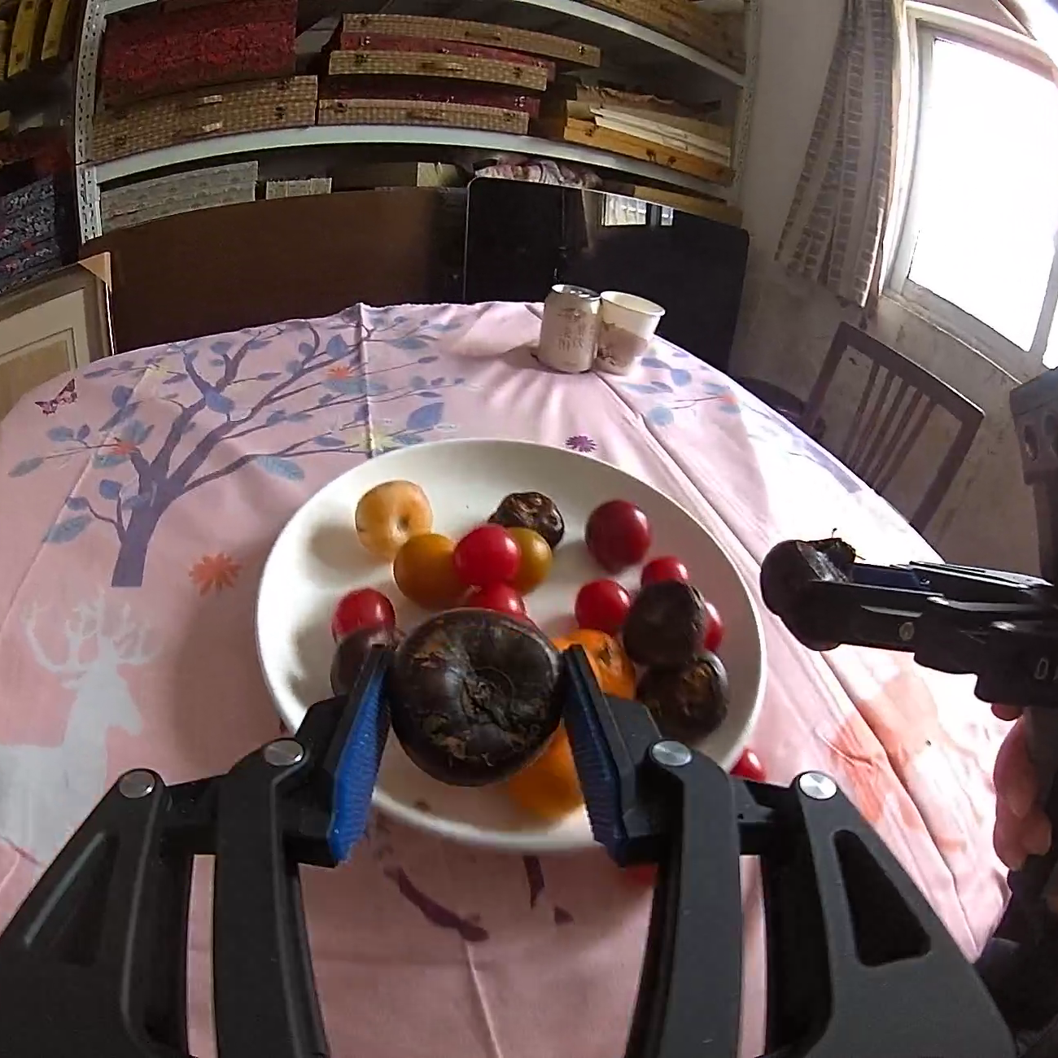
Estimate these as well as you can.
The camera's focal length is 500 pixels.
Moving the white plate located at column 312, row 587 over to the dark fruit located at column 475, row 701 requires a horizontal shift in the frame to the right.
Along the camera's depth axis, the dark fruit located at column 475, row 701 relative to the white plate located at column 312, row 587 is closer.
